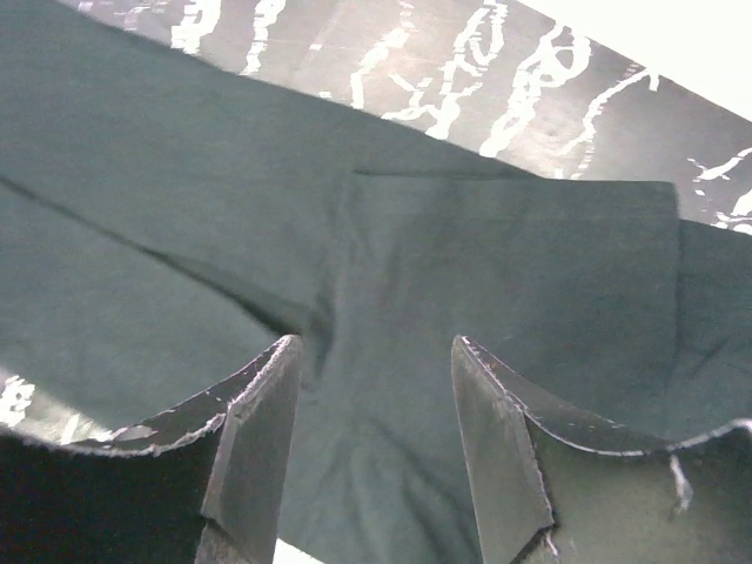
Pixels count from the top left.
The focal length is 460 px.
[request] Is the black cloth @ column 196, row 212 positioned to the left or right of the gripper in this frame?
A: left B: right
[reply] A
[request] What depth would a depth sensor at the camera report for the black cloth?
A: 46.7 cm B: 29.3 cm
[reply] B
